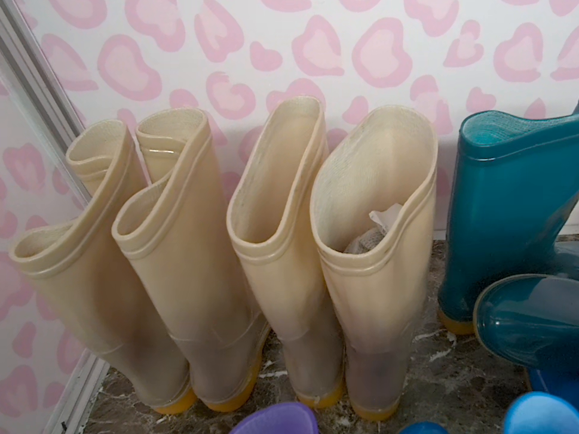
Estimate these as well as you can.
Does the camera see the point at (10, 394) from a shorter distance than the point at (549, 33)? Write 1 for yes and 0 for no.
0
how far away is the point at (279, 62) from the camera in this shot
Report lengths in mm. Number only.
497
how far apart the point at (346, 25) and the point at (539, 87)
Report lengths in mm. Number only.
244
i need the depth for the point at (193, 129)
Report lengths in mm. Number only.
348
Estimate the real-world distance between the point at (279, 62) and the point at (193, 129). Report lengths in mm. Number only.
194
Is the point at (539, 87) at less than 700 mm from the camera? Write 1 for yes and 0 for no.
1
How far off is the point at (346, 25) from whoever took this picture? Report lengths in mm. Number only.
461
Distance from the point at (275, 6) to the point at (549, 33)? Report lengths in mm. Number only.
305
